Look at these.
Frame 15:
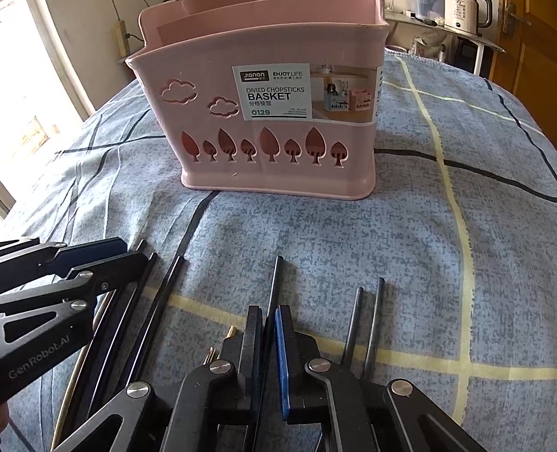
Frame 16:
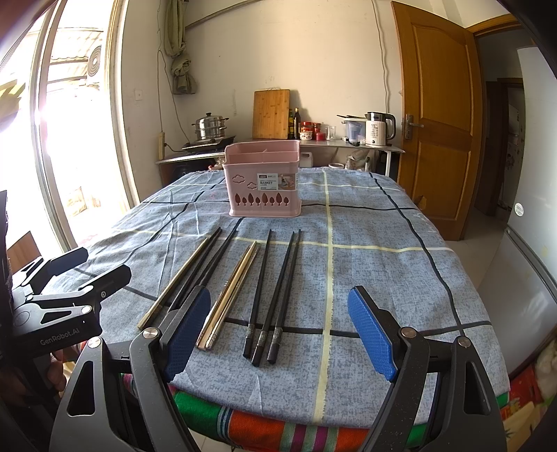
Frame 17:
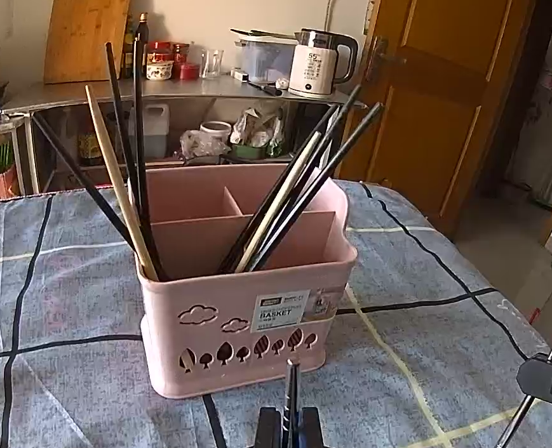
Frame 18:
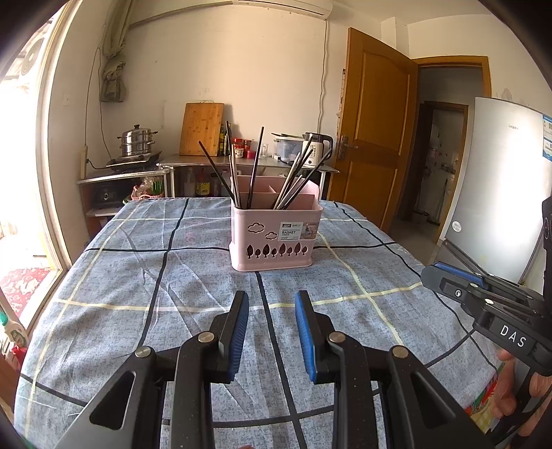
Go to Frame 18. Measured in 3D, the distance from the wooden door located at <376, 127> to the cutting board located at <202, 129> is 54 inches.
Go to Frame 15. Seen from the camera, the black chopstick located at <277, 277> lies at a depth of 5 inches.
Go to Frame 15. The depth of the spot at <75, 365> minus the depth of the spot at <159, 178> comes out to -4 inches.
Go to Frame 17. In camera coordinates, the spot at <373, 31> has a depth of 51 inches.
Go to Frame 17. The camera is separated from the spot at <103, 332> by 12 inches.
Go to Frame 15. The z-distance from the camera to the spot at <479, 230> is 5 inches.
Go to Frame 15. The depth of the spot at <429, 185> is 6 inches.
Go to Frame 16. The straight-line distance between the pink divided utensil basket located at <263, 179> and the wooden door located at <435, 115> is 59 inches.
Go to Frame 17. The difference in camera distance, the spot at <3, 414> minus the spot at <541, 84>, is -98 inches.
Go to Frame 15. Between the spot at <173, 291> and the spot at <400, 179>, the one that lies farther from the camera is the spot at <400, 179>.
